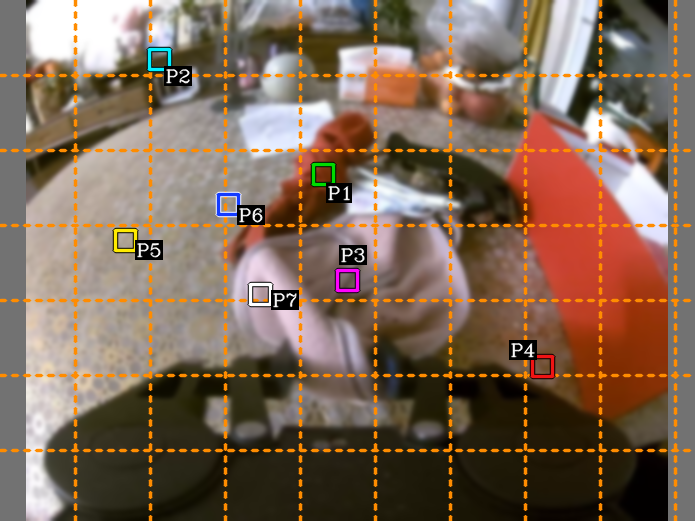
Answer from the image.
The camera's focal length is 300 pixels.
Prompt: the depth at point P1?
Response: approximately 0.226 meters

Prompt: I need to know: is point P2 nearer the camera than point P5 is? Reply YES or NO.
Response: NO

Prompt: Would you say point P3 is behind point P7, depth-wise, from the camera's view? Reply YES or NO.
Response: YES

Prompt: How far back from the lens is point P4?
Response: approximately 0.175 meters

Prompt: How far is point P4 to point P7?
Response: approximately 0.197 meters

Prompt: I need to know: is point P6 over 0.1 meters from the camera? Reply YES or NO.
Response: YES

